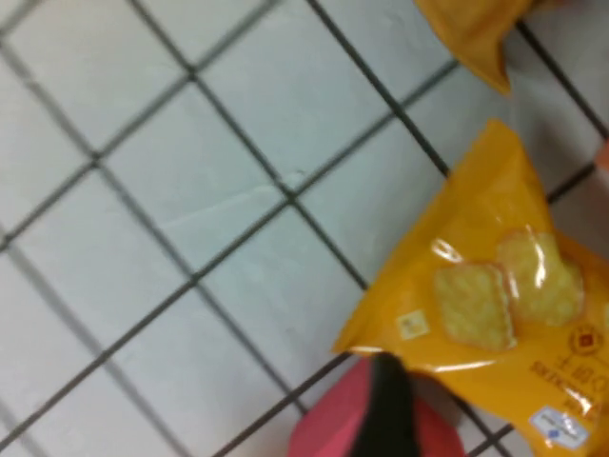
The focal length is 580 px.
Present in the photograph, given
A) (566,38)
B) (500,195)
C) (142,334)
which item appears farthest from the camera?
(142,334)

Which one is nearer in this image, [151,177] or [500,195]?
[500,195]

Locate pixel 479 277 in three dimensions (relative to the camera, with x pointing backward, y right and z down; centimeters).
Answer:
(-14.1, 4.3, 0.9)

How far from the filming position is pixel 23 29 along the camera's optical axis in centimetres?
17.9

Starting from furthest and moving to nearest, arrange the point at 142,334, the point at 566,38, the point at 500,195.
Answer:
the point at 142,334, the point at 566,38, the point at 500,195

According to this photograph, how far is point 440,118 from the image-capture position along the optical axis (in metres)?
0.17

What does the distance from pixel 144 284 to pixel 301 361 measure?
55 millimetres

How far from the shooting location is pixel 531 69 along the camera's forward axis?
16.5 cm

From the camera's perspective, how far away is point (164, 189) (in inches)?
7.02

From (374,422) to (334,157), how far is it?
10.0 cm

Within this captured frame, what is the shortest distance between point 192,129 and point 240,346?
0.224ft

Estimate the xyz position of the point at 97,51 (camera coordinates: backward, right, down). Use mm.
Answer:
(-178, -62, -58)

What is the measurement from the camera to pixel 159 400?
18.6 cm

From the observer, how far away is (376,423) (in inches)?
3.43

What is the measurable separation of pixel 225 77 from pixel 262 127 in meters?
0.02

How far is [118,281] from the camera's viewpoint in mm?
182

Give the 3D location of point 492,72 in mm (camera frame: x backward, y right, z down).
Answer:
(-144, 47, -42)

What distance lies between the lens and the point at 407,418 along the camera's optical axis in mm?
89

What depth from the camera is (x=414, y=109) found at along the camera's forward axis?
170mm

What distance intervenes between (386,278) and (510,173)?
41 millimetres

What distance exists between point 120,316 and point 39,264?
31mm

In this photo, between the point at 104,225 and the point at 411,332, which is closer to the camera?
the point at 411,332

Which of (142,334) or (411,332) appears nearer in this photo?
(411,332)
